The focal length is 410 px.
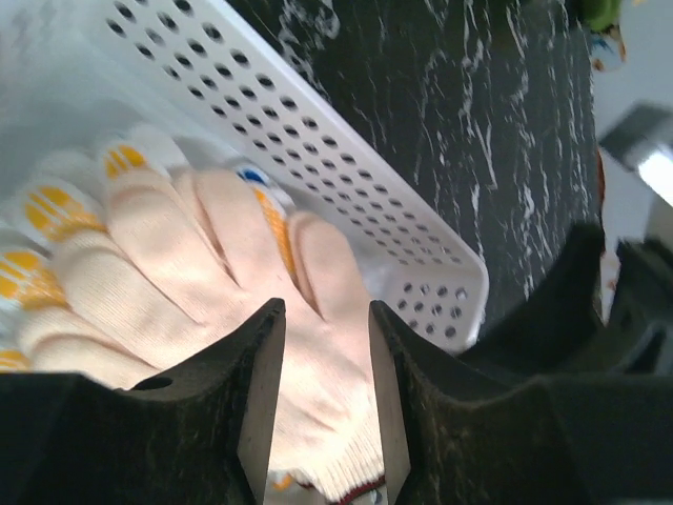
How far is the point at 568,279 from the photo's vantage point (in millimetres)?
209

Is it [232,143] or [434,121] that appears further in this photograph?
[434,121]

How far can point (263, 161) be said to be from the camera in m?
0.257

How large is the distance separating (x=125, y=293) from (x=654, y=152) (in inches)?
8.42

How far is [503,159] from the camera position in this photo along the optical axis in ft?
1.563

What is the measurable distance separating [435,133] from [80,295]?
0.331 metres

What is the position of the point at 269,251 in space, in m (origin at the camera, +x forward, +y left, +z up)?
(0.222, 0.031, 0.002)

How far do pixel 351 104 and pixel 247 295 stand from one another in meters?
0.186

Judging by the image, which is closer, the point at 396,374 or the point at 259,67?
the point at 396,374

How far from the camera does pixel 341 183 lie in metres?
0.251

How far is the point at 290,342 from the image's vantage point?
22.2cm

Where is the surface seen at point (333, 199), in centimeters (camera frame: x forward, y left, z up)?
(27.3, -0.4, 3.8)

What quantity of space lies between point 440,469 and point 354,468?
20.8 cm

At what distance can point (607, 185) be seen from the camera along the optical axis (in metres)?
0.736

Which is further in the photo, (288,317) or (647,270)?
(288,317)

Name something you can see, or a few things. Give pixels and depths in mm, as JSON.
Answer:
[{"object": "peach-tan glove", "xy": [190, 254], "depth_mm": 198}]

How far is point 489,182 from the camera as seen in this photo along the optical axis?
0.456 m

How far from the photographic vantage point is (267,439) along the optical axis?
0.109 m
